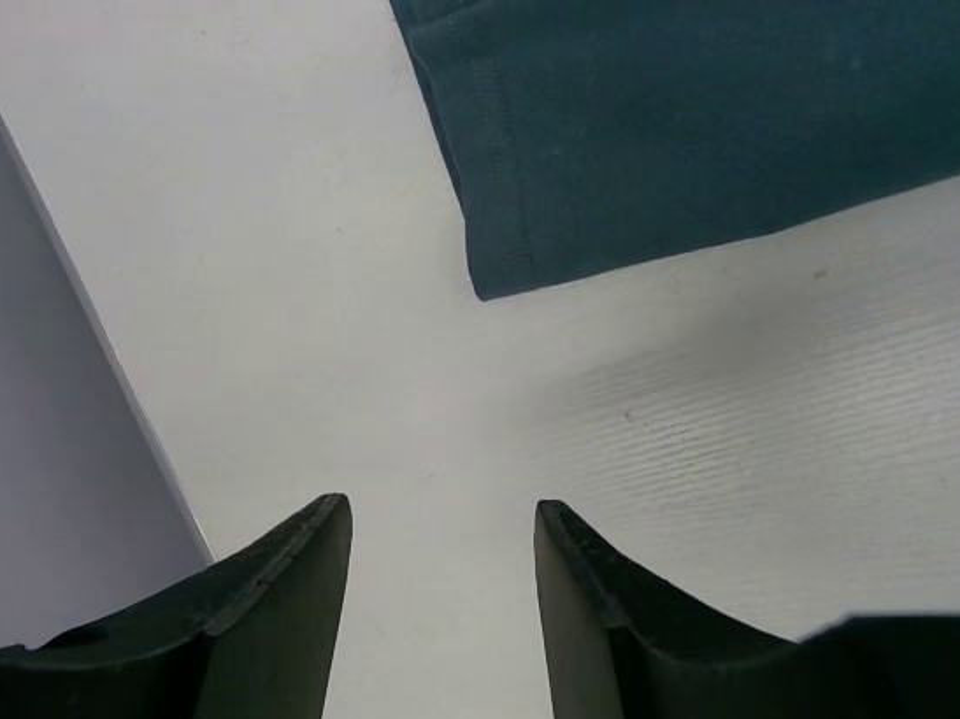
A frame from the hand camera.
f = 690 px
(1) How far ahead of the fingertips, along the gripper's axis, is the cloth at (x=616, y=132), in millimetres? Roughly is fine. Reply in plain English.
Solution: Approximately 118 mm.
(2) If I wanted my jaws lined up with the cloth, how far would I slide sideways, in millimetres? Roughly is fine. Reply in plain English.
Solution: Estimate: 50 mm right.
